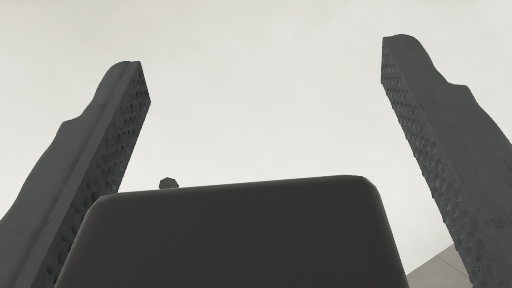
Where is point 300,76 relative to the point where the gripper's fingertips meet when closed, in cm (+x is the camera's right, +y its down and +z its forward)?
(3.4, -2.9, 22.3)

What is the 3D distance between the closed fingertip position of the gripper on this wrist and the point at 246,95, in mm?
234

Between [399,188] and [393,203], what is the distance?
0.062ft

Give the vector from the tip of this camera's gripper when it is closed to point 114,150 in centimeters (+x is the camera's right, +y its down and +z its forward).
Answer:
(-4.1, 2.7, -3.4)

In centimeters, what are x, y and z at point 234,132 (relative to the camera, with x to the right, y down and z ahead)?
(-1.9, -1.0, 42.1)

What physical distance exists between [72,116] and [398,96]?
1.107 ft

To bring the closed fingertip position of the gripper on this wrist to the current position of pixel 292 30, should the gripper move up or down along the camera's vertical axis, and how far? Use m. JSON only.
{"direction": "up", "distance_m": 0.061}

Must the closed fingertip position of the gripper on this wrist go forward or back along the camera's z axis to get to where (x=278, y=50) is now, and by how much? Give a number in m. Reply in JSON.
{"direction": "forward", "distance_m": 0.210}

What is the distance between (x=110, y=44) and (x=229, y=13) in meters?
0.10

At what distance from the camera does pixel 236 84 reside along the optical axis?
0.40 m

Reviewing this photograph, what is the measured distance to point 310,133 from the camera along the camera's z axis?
42.1cm

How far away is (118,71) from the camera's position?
0.16 meters

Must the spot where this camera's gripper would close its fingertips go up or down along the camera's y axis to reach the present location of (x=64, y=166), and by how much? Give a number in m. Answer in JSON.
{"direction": "down", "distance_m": 0.031}

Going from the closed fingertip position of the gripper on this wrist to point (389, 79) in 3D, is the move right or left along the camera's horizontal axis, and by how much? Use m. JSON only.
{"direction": "right", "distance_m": 0.040}

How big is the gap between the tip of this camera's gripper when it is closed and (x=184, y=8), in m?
0.21

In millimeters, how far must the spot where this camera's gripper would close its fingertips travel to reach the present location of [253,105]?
239

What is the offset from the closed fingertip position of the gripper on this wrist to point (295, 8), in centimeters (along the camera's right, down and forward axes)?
(2.7, -7.5, 19.1)

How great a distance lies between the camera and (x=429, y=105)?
0.396 ft

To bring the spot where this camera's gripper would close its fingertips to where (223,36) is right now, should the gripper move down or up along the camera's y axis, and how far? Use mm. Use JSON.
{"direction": "up", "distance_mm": 57}

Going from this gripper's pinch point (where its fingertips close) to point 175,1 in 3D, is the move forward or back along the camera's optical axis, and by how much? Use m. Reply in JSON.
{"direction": "forward", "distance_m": 0.189}
